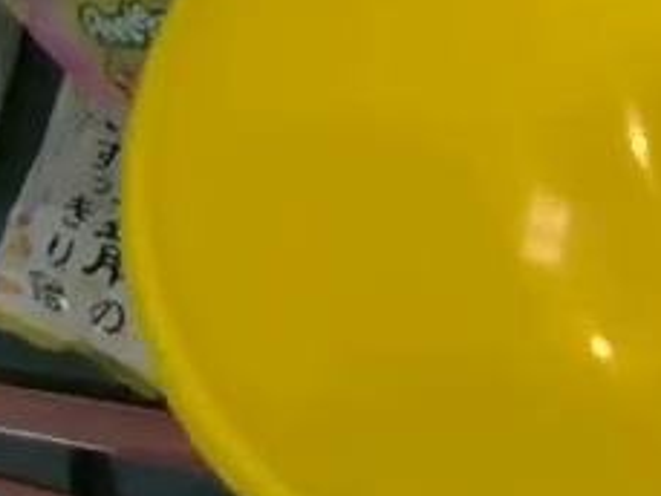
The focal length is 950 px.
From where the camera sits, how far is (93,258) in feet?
1.641

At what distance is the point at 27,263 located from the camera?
52.0 centimetres

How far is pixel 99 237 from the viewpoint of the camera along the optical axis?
0.502m

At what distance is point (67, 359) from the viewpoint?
1.712 feet
